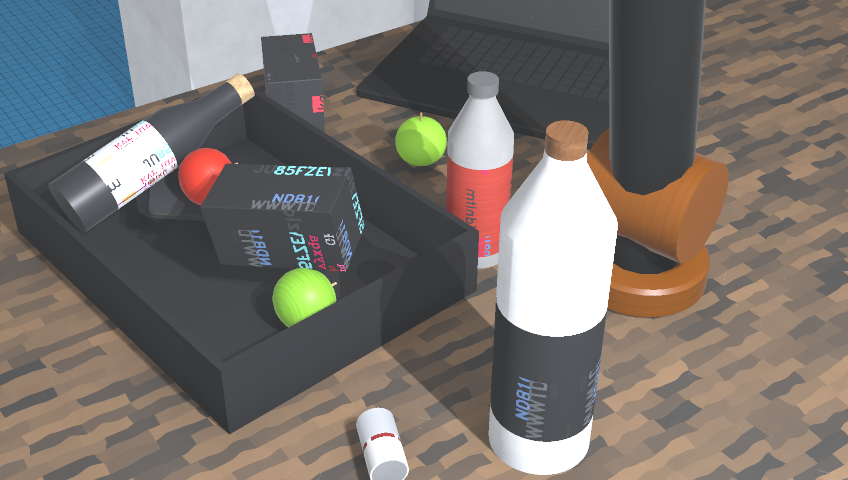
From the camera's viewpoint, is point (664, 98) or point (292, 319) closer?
point (664, 98)

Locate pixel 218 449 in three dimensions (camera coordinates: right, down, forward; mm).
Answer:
(-177, 180, 1001)

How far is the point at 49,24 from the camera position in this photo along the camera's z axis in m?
3.27

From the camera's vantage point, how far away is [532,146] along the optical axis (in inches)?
55.03

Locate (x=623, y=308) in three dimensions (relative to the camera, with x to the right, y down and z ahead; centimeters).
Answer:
(19.6, 6.7, 114.0)

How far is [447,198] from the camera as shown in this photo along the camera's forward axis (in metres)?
1.18

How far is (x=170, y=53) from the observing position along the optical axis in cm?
250.5

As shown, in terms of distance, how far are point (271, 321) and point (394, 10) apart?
5.478 feet

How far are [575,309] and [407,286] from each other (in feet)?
0.84

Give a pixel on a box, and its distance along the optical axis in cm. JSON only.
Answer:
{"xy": [294, 75], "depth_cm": 137.4}

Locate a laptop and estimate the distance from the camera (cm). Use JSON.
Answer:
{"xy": [512, 45], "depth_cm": 158.2}

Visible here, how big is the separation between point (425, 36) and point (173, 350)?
717mm

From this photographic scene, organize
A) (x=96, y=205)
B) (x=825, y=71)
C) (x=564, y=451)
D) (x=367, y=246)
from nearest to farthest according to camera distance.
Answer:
(x=564, y=451) < (x=96, y=205) < (x=367, y=246) < (x=825, y=71)

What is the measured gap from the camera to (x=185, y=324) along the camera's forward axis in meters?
1.13

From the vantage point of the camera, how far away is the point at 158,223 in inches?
49.67

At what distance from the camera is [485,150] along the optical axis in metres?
1.12

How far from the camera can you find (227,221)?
108.9 cm

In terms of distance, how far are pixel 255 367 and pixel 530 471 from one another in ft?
0.82

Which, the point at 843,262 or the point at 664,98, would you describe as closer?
the point at 664,98
